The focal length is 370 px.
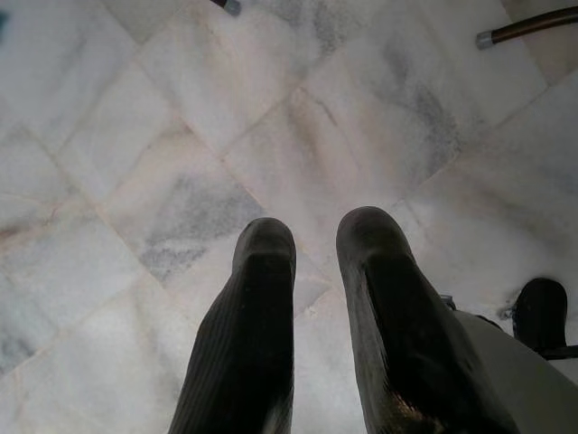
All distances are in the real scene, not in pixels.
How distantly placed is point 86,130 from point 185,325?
1.420 feet

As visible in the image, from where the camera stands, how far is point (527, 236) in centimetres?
60.7

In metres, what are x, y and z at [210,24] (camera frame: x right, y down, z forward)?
(-0.154, -0.364, 0.692)

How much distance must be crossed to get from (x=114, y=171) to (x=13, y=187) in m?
0.232

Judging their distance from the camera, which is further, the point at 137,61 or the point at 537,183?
the point at 137,61

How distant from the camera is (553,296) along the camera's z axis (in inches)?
22.91

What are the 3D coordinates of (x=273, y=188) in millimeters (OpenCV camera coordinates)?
(-34, -52, 670)

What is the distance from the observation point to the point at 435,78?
631 mm

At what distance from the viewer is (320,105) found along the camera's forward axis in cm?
65.9

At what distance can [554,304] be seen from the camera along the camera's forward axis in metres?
0.576

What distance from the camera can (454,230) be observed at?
0.625 m

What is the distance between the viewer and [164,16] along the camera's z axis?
70.8 centimetres

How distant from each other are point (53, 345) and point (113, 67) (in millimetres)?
573

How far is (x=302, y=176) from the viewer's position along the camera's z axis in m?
0.662

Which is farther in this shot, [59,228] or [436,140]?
[59,228]

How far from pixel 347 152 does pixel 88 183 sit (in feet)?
1.679

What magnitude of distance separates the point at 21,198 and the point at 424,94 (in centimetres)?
81.4

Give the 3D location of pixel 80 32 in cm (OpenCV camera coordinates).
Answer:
(-42.8, -37.5, 74.0)

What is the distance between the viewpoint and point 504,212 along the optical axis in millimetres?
613

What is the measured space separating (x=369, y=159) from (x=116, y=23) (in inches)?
22.38
